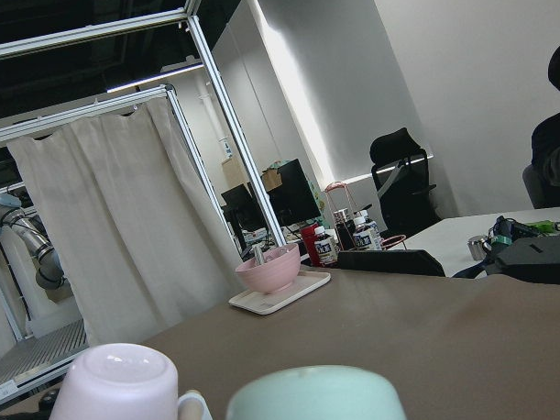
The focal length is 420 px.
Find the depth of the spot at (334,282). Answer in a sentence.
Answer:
I'd estimate 106 cm.
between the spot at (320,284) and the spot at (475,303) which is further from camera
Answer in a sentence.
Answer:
My answer is the spot at (320,284).
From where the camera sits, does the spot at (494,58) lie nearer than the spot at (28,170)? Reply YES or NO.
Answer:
NO
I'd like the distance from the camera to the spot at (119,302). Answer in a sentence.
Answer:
The depth is 180 cm.
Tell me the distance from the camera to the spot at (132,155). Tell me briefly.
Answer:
Approximately 192 cm.
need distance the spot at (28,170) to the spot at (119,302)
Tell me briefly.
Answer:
~67 cm
